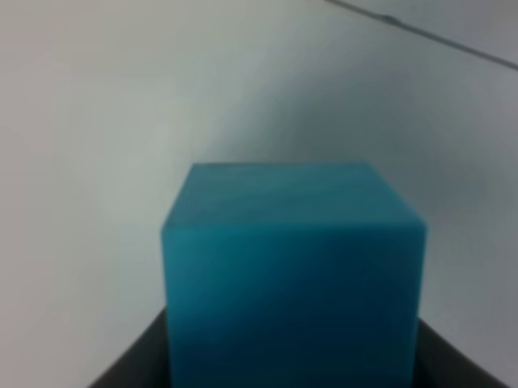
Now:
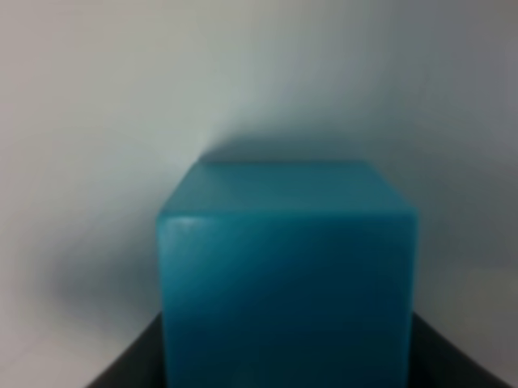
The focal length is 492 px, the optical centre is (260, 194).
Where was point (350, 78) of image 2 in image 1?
[301, 87]
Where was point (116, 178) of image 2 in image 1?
[171, 111]
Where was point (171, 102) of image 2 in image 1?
[210, 78]
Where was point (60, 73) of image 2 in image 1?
[156, 50]
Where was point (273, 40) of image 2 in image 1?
[268, 59]
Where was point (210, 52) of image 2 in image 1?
[236, 58]
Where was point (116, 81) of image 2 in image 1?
[184, 61]
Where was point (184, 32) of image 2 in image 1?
[225, 45]
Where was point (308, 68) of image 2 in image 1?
[283, 77]
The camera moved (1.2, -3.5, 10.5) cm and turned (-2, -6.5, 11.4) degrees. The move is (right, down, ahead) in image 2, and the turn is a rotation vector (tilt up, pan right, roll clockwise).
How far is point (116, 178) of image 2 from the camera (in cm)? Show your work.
Match in image 1: (171, 111)
Lens distortion: small
With the camera's turn undone = (171, 111) rotated by (2, 6.5, -11.4) degrees = (211, 108)
Disparity in x = 211 − 116 = 95 px
Pixels from centre = 211 − 260 = -49 px
Depth = (focal length × move right − pixels from centre × move ahead) / disparity = (492 × 1.2 − (-49) × 10.5) / 95 = (590.4 − (-514.5)) / 95 = 1104.9 / 95 = 11.6 cm
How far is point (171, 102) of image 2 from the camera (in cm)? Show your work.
Match in image 1: (210, 78)
Lens distortion: small
With the camera's turn undone = (210, 78) rotated by (2, 6.5, -11.4) degrees = (242, 67)
Disparity in x = 242 − 171 = 71 px
Pixels from centre = 242 − 260 = -18 px
Depth = (focal length × move right − pixels from centre × move ahead) / disparity = (492 × 1.2 − (-18) × 10.5) / 71 = (590.4 − (-189)) / 71 = 779.4 / 71 = 11.0 cm
